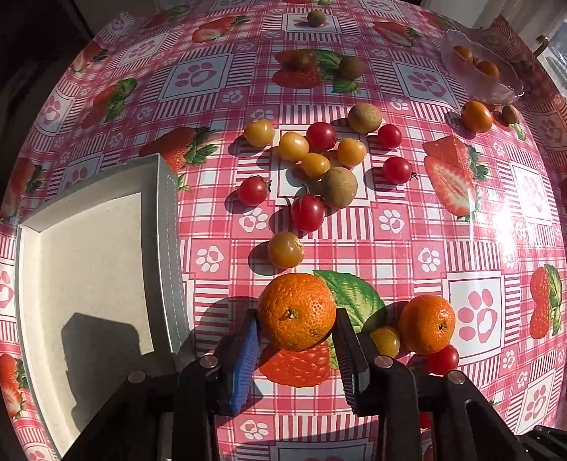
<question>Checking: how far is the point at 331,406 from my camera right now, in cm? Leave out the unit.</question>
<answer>13.2</answer>
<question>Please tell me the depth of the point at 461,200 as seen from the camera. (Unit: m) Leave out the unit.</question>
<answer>0.167</answer>
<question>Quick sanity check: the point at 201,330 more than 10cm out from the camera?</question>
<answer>Yes</answer>
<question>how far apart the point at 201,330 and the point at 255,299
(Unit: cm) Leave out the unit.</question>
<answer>4.4</answer>
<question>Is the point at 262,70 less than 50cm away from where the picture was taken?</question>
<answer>Yes</answer>
